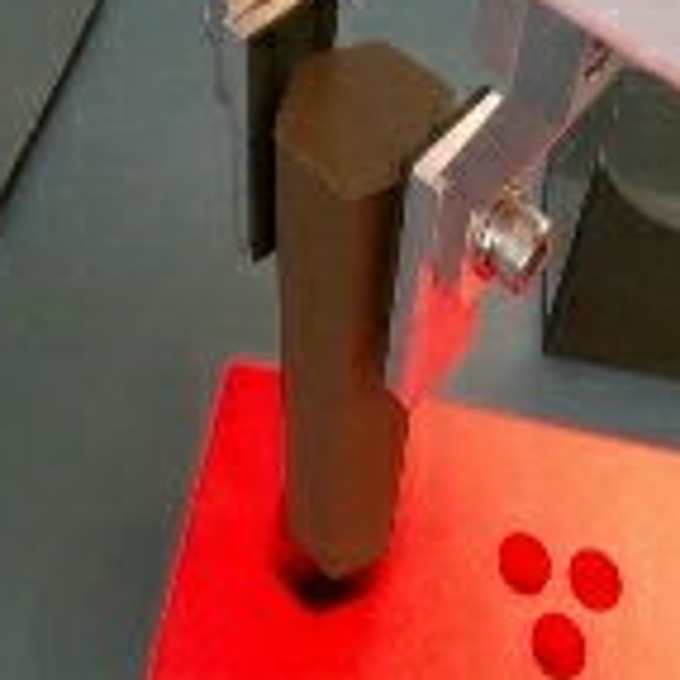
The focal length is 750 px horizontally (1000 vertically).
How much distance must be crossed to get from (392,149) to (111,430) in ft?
0.641

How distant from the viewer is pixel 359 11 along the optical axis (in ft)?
1.398

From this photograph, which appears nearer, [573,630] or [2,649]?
[573,630]

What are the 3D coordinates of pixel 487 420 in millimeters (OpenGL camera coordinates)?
(46, -19, -236)

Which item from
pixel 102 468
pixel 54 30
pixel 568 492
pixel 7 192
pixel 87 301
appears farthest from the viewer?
pixel 54 30

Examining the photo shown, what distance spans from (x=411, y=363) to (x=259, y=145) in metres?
0.041

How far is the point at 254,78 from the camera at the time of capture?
13.2 cm

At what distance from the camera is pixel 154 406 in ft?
0.964

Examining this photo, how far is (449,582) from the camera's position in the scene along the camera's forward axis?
0.208 metres

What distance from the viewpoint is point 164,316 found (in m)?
0.317

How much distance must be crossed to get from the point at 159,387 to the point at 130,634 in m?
0.080

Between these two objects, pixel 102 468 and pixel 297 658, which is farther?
pixel 102 468

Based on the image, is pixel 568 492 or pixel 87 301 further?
pixel 87 301

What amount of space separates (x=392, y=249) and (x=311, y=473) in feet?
0.189

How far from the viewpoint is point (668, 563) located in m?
0.215

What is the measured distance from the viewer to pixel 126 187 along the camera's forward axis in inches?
13.94

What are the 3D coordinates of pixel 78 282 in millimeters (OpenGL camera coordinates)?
(-115, 19, -324)

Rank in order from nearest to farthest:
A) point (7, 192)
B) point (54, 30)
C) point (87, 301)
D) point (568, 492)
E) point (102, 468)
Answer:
point (568, 492) < point (102, 468) < point (87, 301) < point (7, 192) < point (54, 30)

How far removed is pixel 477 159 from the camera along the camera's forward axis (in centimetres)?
11.3

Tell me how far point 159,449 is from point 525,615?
148 millimetres

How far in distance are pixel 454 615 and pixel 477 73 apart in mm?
259

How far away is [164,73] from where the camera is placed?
1.298 ft

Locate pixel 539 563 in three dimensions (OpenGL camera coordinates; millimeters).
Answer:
(58, -49, -217)
